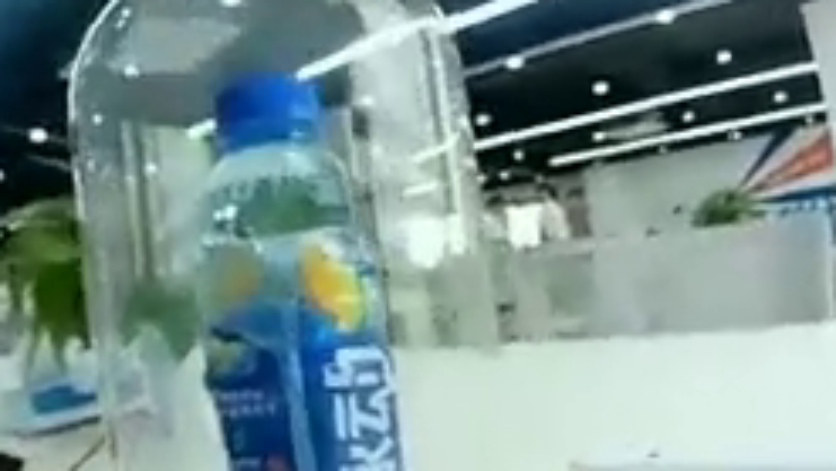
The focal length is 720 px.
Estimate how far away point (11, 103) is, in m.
4.607
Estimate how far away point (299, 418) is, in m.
0.232
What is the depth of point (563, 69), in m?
4.985
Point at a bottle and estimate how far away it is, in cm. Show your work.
Location: (292, 323)
Opposite edges: (209, 376), (386, 347)
Size in pixels = √((386 - 209)² + (376 - 347)²) = 179 px
Physical size ≈ 6.2 cm
Distance from the camera = focal length × physical size / size in pixels = 720 × 6.2 / 179 = 24.9 cm
